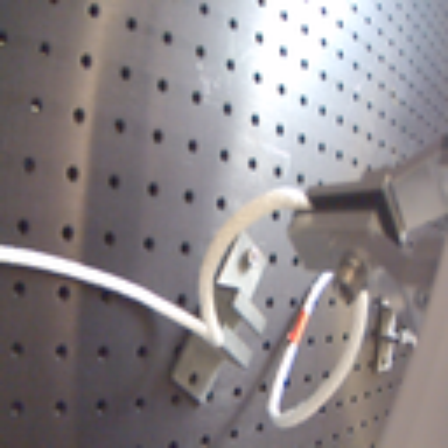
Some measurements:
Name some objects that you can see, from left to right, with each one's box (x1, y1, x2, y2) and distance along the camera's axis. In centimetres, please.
- white cable: [0, 245, 210, 340]; 16.4 cm
- silver metal bracket: [172, 234, 266, 402]; 25.2 cm
- white cable: [304, 273, 332, 315]; 30.3 cm
- silver metal bracket: [378, 301, 416, 371]; 36.9 cm

